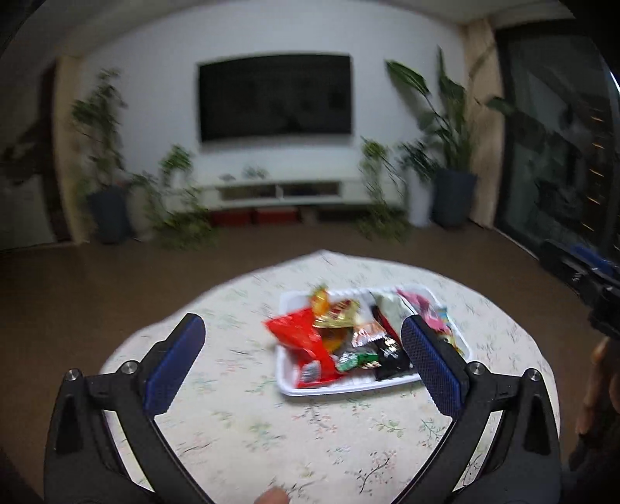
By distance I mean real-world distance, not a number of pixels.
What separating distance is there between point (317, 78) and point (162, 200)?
1.733 meters

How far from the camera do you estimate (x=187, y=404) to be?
0.244m

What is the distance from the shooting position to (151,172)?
1679 millimetres

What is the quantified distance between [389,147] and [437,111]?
0.781 meters

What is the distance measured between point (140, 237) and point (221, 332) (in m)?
2.288

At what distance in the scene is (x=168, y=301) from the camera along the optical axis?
1.473 meters

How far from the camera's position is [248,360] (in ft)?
1.078

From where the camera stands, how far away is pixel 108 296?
1474 mm

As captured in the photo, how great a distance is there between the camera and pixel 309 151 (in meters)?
1.984

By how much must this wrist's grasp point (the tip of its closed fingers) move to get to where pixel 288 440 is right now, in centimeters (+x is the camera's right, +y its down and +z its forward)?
(-1.6, 19.0, 8.4)

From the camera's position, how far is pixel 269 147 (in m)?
1.890

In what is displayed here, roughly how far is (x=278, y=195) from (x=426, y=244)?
144.0 centimetres

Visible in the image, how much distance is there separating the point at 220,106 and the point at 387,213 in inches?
67.91

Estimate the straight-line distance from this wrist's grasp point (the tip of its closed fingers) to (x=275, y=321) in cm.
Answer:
22.2

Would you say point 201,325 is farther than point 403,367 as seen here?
No

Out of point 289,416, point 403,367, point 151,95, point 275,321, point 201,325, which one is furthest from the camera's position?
point 151,95

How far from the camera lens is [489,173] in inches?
72.56

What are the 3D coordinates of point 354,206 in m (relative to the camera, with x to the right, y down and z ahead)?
(0.520, -0.430, 2.310)

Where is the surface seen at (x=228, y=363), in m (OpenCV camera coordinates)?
(-0.112, 0.172, 0.320)

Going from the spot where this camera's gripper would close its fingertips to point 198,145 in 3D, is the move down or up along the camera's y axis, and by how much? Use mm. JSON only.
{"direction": "up", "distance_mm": 886}

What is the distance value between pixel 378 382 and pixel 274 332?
0.527ft

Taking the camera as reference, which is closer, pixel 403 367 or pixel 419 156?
pixel 403 367

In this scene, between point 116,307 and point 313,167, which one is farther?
point 313,167

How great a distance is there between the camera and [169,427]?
20.7cm

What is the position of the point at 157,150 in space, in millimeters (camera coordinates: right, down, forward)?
(-1205, -819, 1596)

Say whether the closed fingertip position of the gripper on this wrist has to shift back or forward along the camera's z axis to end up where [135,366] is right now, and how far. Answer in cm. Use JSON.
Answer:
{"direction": "back", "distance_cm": 6.9}

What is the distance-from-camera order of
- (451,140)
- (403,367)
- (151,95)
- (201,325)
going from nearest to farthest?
(201,325), (403,367), (151,95), (451,140)
